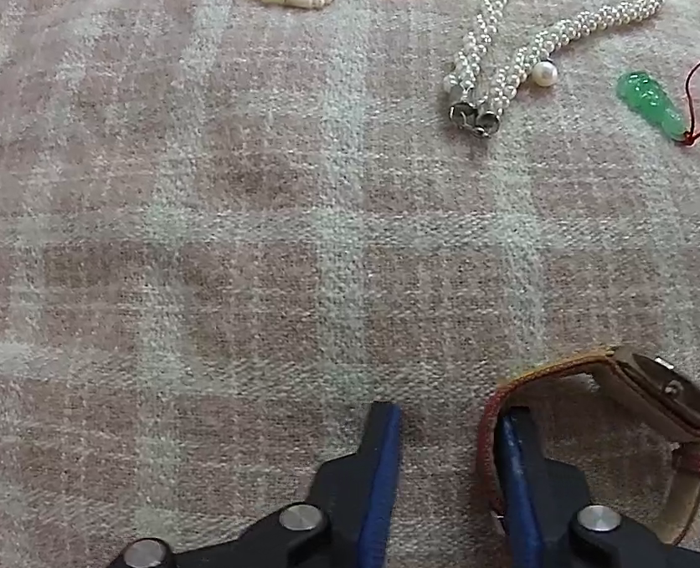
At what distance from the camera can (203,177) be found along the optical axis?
0.14 m

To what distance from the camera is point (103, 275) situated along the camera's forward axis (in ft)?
0.43

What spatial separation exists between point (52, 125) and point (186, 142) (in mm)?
54

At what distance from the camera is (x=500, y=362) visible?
0.12 metres

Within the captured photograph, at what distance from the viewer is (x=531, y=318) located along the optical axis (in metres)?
0.12

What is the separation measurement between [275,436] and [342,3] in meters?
0.14

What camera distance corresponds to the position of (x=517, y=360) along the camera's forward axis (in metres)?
0.12

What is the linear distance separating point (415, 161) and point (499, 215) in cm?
2.7

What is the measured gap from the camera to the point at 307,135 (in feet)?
0.47

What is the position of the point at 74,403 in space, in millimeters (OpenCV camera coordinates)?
(-75, 31, 121)

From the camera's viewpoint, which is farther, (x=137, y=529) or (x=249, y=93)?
(x=249, y=93)

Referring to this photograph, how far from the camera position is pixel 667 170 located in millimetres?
137

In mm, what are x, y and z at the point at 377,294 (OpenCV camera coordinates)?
(7, 2, 128)

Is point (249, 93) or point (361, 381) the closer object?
point (361, 381)

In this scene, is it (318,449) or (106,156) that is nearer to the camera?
(318,449)

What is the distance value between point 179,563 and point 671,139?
17.6cm

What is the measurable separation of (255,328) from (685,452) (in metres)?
0.11

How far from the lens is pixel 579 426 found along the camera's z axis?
117 mm

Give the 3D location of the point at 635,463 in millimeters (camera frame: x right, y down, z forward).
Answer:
(72, 47, 113)

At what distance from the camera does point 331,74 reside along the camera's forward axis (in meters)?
0.15
